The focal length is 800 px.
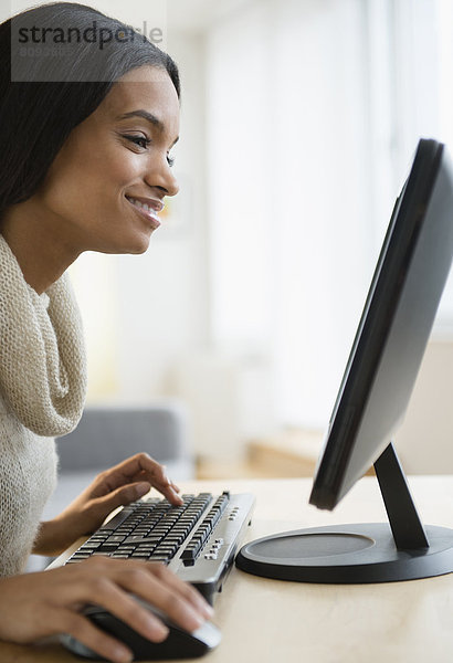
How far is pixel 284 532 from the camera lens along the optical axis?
3.34ft

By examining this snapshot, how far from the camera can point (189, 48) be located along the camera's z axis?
538 centimetres

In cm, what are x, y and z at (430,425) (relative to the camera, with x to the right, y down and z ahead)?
(68, 32, 268)

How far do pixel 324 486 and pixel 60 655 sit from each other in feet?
0.85

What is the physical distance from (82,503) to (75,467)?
1.84 m

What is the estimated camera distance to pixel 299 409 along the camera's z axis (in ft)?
14.9

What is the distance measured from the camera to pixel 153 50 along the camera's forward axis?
1170 millimetres

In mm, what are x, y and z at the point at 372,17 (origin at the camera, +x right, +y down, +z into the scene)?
(700, -1503, 3822)

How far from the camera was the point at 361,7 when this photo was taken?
3.90m

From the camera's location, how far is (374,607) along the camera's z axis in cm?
74

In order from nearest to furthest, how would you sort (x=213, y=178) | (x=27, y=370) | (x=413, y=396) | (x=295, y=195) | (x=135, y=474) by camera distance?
1. (x=27, y=370)
2. (x=135, y=474)
3. (x=413, y=396)
4. (x=295, y=195)
5. (x=213, y=178)

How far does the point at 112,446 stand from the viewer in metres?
3.03

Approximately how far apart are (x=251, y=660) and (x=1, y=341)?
527 mm

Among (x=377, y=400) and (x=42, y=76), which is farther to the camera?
(x=42, y=76)

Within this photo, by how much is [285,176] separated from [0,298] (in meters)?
3.68

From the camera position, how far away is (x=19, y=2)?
9.53 ft

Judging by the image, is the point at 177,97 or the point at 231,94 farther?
the point at 231,94

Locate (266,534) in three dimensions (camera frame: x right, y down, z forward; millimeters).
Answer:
(53, 264, 1041)

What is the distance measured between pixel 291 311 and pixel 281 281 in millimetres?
199

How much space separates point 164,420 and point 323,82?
2073 mm

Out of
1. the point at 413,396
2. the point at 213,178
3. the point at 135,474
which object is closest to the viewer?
the point at 135,474

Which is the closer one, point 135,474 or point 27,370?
point 27,370

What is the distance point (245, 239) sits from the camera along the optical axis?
500 cm
